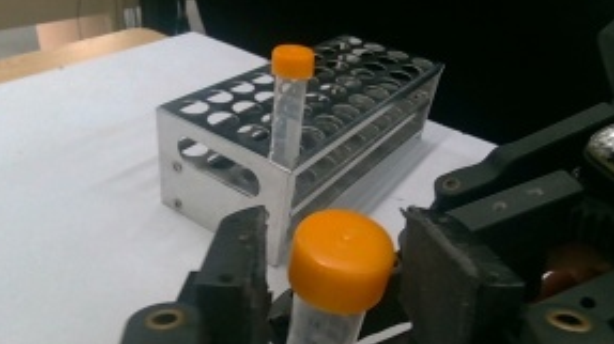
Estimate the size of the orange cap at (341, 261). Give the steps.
Actual span ≈ 2.1 cm
Opposite edges: (291, 243), (388, 278)
Apparent span = sqrt((388 - 291)^2 + (278 - 243)^2) = 103 px
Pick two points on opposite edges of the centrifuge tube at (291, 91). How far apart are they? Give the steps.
Actual span ≈ 6.3 cm
Opposite edges: (290, 167), (293, 46)
Apparent span = sqrt((293 - 290)^2 + (167 - 46)^2) = 121 px
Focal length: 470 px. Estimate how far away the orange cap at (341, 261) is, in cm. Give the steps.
Distance = focal length * actual span / apparent span = 470 * 2.1 / 103 = 9.6 cm
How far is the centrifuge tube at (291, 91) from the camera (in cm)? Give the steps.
Distance = focal length * actual span / apparent span = 470 * 6.3 / 121 = 24.5 cm
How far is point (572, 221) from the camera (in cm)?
13.3
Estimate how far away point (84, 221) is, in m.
0.309
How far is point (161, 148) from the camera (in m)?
0.301
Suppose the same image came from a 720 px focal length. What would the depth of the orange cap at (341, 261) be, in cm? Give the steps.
Distance = focal length * actual span / apparent span = 720 * 2.1 / 103 = 14.7 cm
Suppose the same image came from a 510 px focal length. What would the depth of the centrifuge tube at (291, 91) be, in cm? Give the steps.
Distance = focal length * actual span / apparent span = 510 * 6.3 / 121 = 26.6 cm
